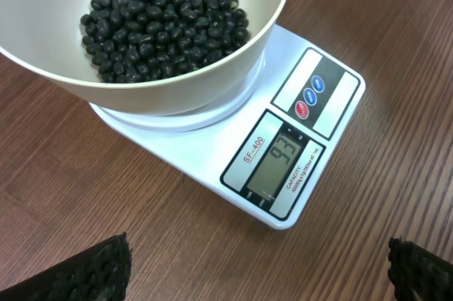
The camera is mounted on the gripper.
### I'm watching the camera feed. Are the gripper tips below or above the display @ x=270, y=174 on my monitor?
Below

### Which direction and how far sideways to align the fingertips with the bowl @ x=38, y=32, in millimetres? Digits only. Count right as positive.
-141

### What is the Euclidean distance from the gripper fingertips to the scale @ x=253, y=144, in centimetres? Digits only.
12.1

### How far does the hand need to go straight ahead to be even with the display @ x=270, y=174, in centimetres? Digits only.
10.7

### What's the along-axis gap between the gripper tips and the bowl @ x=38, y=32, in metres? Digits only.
0.115

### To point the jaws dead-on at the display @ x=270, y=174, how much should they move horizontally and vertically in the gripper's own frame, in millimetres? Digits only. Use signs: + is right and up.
(3, -31)

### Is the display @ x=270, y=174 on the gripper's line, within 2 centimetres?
No

